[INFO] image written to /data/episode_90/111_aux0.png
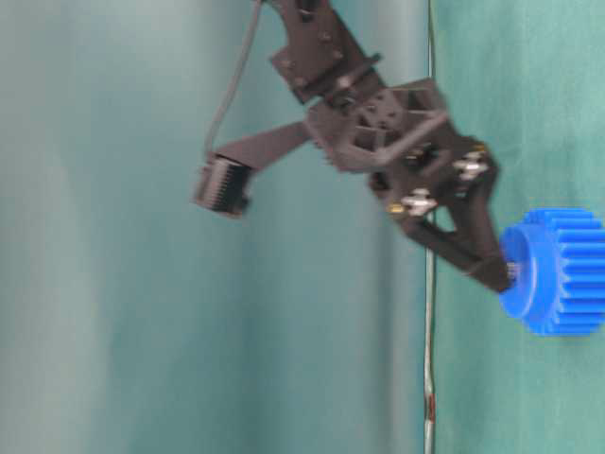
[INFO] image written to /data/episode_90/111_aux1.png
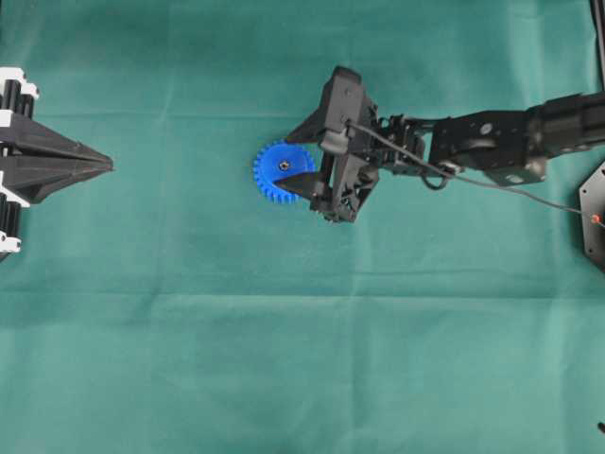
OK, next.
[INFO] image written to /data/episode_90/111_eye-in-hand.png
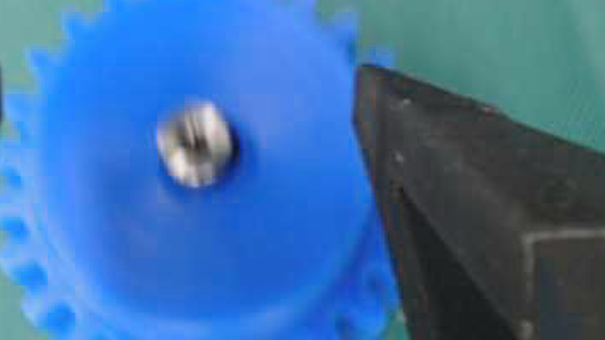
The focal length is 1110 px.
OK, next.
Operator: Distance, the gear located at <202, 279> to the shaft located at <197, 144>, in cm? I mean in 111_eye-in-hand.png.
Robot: 2.2 cm
